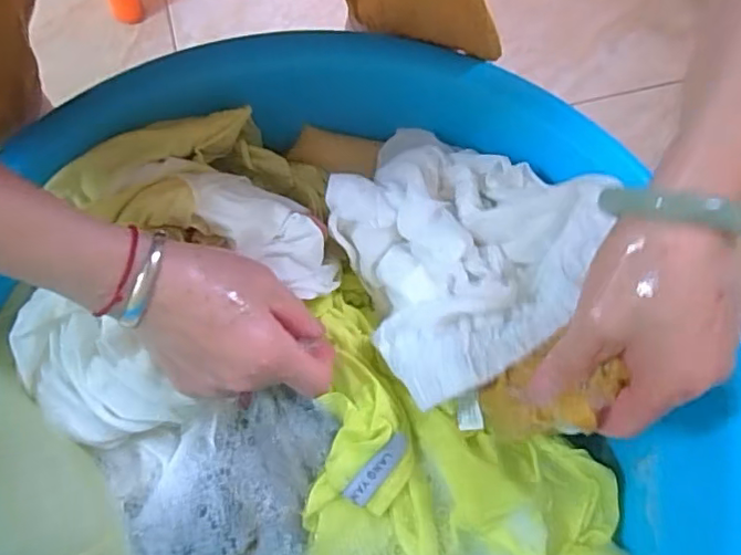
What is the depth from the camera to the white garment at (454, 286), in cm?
40.2
